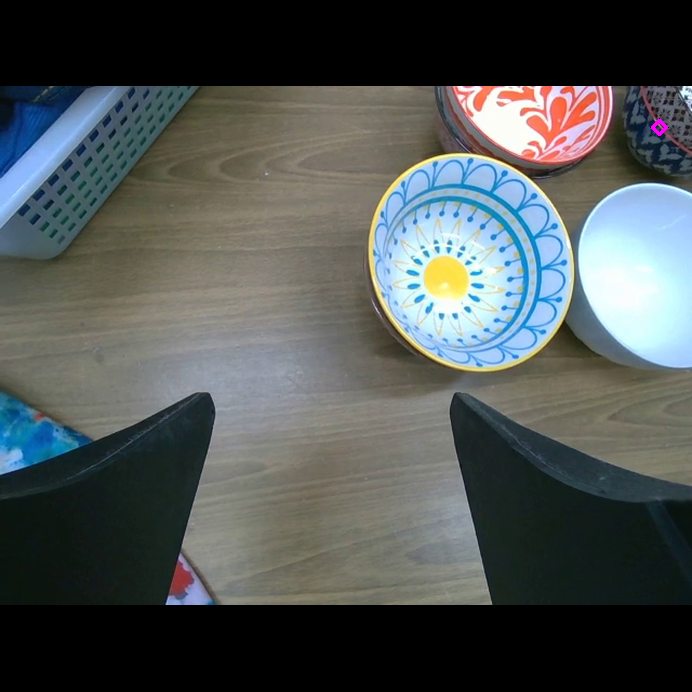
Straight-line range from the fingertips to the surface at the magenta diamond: 31 cm.
